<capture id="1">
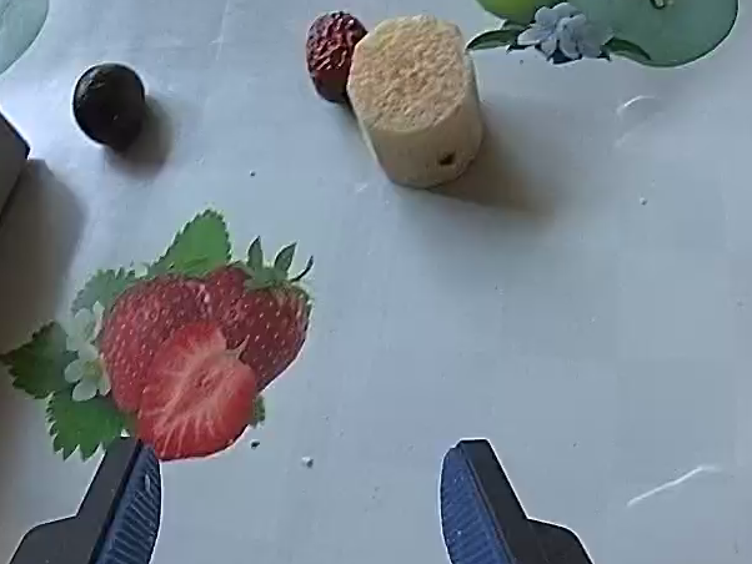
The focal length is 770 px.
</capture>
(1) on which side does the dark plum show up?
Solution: left
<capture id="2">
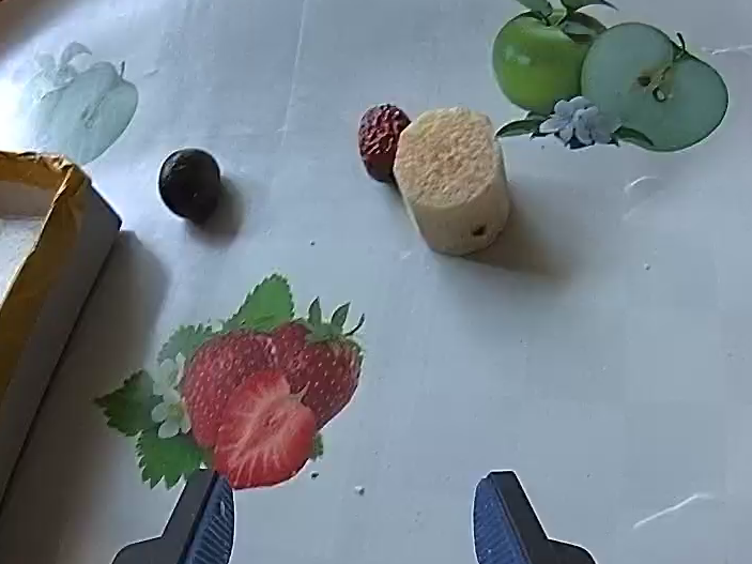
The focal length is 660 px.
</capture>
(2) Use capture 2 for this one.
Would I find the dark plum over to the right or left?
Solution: left
